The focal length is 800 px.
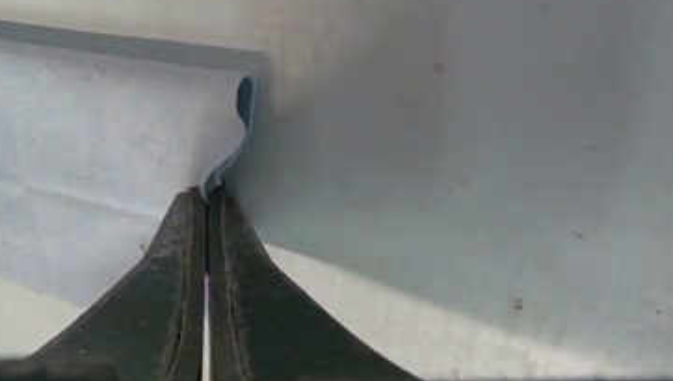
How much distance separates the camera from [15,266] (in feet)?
0.638

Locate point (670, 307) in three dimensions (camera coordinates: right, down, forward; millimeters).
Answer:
(46, 16, 122)

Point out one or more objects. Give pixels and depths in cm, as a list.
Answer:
- light blue cloth (17, 151): 17.1 cm

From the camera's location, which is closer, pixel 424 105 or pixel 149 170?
pixel 424 105

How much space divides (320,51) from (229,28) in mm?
17

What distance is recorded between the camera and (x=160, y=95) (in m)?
0.144

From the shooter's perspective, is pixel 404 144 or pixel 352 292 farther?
pixel 352 292

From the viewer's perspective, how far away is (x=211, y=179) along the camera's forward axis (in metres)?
0.147

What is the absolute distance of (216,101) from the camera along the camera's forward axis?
139 mm

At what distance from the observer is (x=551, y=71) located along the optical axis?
0.111 m

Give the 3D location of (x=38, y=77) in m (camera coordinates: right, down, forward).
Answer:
(-0.061, -0.023, 0.156)

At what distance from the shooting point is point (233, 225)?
0.409ft

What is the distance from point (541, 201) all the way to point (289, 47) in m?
0.044

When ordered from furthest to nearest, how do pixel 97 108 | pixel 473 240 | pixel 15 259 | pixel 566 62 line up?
pixel 15 259
pixel 97 108
pixel 473 240
pixel 566 62

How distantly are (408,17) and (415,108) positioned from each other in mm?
14

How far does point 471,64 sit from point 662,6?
0.025 meters

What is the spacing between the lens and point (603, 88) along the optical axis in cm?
10.9

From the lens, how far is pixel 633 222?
11.7 cm
